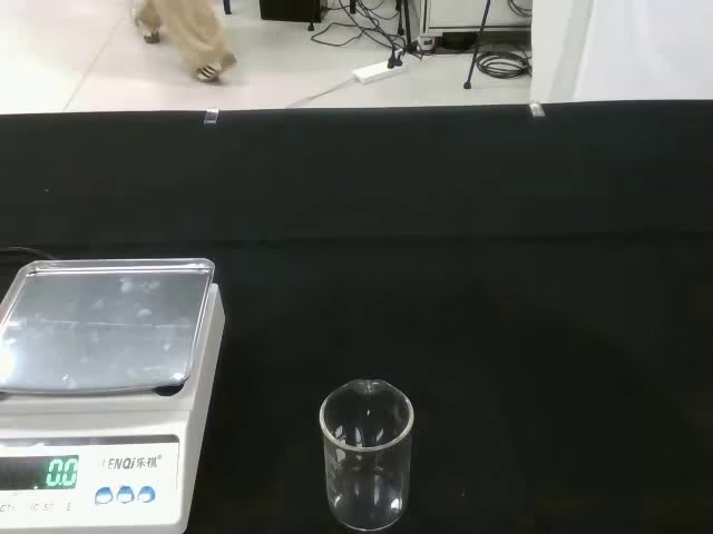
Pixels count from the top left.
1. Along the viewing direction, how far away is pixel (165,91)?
2.63 meters
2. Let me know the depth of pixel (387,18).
3.20 meters
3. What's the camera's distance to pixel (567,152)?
0.95 meters
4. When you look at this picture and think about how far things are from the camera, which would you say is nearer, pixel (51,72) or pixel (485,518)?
pixel (485,518)
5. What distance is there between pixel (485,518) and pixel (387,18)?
3.00 meters
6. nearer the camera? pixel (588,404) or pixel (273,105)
pixel (588,404)
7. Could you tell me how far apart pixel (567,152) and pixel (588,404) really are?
0.44 meters
